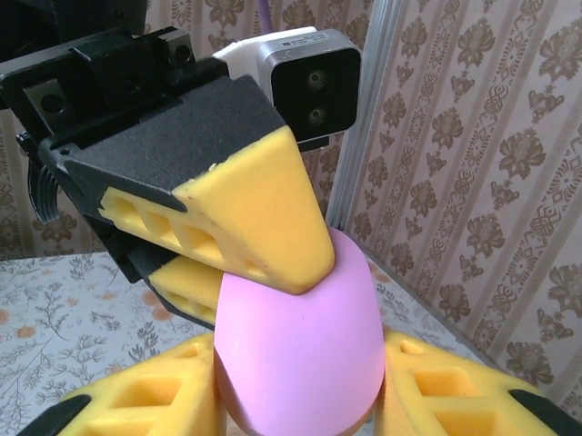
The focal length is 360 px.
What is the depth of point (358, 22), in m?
0.714
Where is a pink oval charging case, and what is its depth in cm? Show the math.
Position in the image: (300, 359)
Edges: (215, 339), (382, 329)
Apparent size = √((382 - 215)² + (339 - 329)²) = 167 px
Actual size ≈ 3.8 cm
Depth = focal length × actual size / apparent size = 360 × 3.8 / 167 = 8.2 cm
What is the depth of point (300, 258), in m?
0.086
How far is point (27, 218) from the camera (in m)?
0.618
